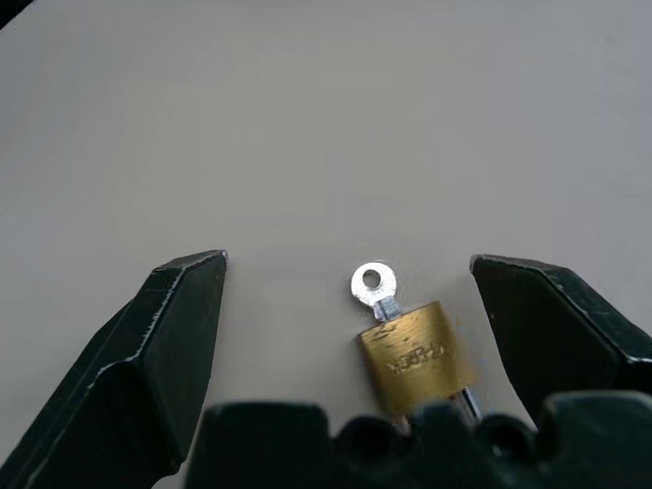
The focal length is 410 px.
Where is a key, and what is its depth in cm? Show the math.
Position in the image: (418, 364)
Opposite edges: (368, 364), (453, 331)
Size in pixels = sqrt((453 - 368)^2 + (364 - 331)^2) = 91 px
True size ≈ 2.2 cm
Distance from the camera = focal length * true size / size in pixels = 410 * 2.2 / 91 = 9.9 cm
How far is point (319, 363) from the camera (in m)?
0.099
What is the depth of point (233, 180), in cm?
11.3
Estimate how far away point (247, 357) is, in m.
0.098
